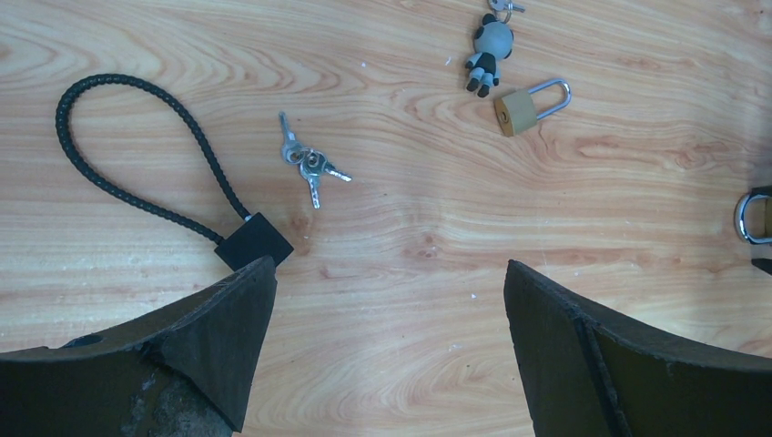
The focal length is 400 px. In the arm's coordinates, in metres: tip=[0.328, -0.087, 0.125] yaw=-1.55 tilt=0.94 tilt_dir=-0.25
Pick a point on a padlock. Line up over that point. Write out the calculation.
Padlock: pixel (518, 117)
Where the gripper would land: (328, 247)
Gap right in the picture ≈ 0.138 m
Gap up in the picture ≈ 0.095 m
Picture right, in the arm's axes = (cos(yaw), sin(yaw)) = (cos(-1.55), sin(-1.55)) = (0.021, -1.000)
Picture up, in the arm's axes = (-sin(yaw), cos(yaw)) = (1.000, 0.021)
Move = gap right × picture right + gap up × picture up = 0.138 × (0.021, -1.000) + 0.095 × (1.000, 0.021) = (0.098, -0.136) m
New position = tip + move = (0.328, -0.087) + (0.098, -0.136) = (0.426, -0.223) m
Distance to move = √(0.098² + (-0.136)²) = 0.168 m
Lined up before the move (within 0.02 m)? 0.168 ≥ 0.02, so no
